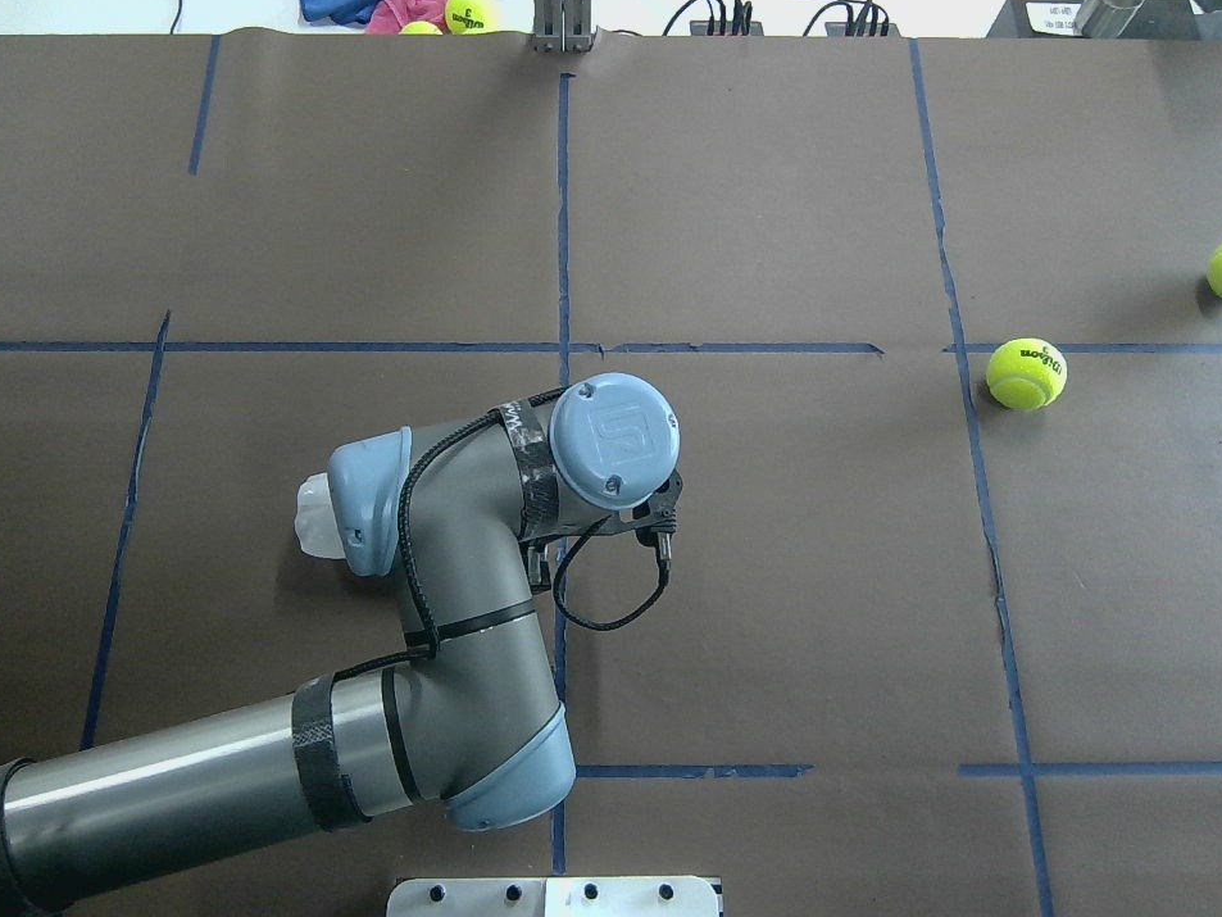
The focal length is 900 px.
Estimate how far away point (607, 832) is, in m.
0.740
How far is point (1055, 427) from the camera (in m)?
0.867
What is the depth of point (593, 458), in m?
0.490
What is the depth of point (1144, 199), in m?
0.971
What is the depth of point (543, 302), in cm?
91.9
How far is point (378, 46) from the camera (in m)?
1.031
